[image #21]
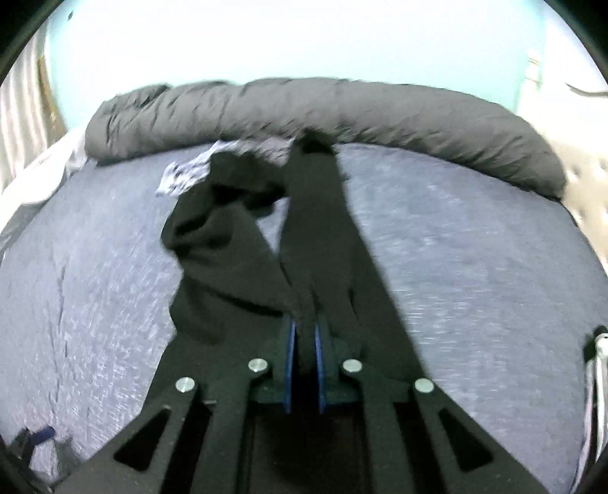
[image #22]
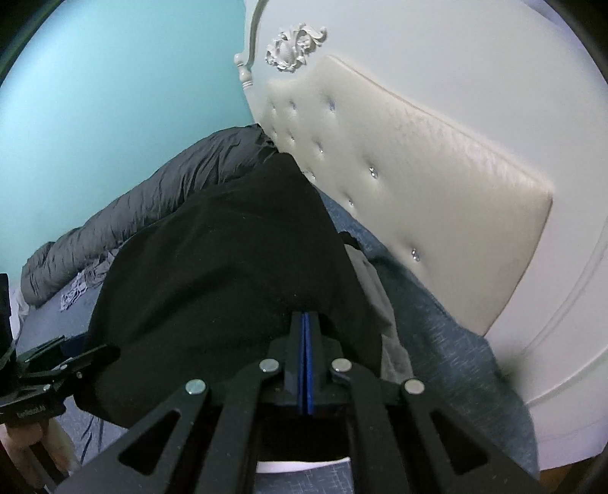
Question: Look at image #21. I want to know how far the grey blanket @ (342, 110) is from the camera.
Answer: 20.3 inches

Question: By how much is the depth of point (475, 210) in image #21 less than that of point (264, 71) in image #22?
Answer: 7.0 inches

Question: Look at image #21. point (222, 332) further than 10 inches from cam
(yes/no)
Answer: no

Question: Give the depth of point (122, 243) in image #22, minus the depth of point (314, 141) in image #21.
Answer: 14.0 inches

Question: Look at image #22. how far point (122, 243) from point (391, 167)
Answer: 44.0 inches

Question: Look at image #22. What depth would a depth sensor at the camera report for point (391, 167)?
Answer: 11.5 inches

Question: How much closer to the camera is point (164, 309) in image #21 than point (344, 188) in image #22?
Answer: 7.8 inches

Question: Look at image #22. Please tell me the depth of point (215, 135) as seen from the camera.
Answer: 36.0 inches

